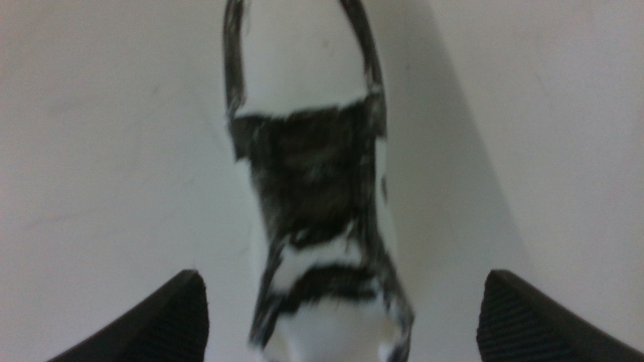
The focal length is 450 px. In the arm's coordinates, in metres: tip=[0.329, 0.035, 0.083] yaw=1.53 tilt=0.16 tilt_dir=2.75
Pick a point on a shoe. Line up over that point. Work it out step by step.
Shoe: at (317, 201)
Going straight down, the gripper lands at: (343, 283)
Gap right in the picture ≈ -0.008 m
Gap up in the picture ≈ 0.025 m
Picture right, in the arm's axes = (cos(yaw), sin(yaw)) = (cos(1.53), sin(1.53)) = (0.041, 0.999)
Picture up, in the arm's axes = (-sin(yaw), cos(yaw)) = (-0.999, 0.041)
Move = gap right × picture right + gap up × picture up = -0.008 × (0.041, 0.999) + 0.025 × (-0.999, 0.041) = (-0.025, -0.007) m
Target = tip + move = (0.329, 0.035) + (-0.025, -0.007) = (0.304, 0.028) m
Distance to move = √((-0.025)² + (-0.007)²) = 0.026 m
Lined up before the move (within 0.02 m)? 0.026 ≥ 0.02, so no
